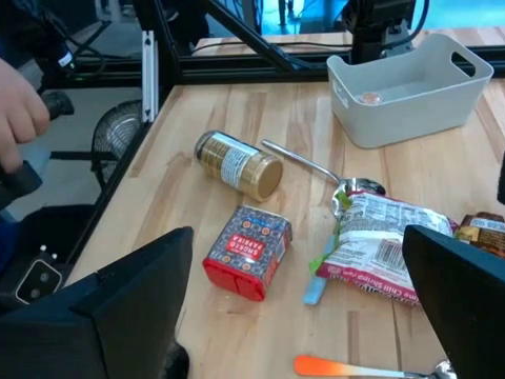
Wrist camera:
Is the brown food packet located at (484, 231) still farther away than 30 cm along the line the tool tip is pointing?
No
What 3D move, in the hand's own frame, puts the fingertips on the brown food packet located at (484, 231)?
It's 20 cm right, 11 cm down and 21 cm forward.
